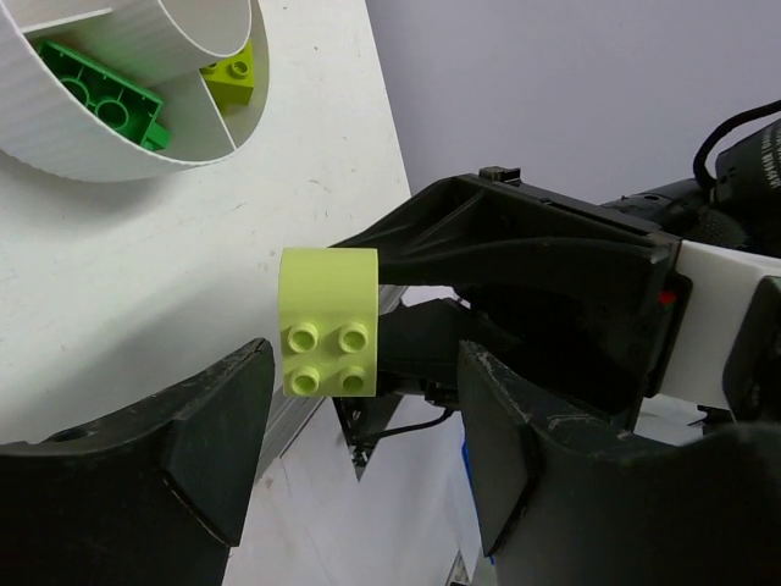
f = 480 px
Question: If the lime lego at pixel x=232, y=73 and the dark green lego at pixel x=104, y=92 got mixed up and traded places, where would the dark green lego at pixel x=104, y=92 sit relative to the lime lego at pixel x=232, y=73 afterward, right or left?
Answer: Right

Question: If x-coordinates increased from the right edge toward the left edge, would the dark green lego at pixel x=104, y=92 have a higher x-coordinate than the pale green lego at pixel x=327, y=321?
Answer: Yes

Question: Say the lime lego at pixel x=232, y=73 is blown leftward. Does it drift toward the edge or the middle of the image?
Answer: The edge

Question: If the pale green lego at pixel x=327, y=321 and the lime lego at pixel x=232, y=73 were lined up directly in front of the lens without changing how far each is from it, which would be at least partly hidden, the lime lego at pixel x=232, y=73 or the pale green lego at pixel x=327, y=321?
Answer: The lime lego

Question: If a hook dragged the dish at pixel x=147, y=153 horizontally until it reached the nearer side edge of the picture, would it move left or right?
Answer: Left

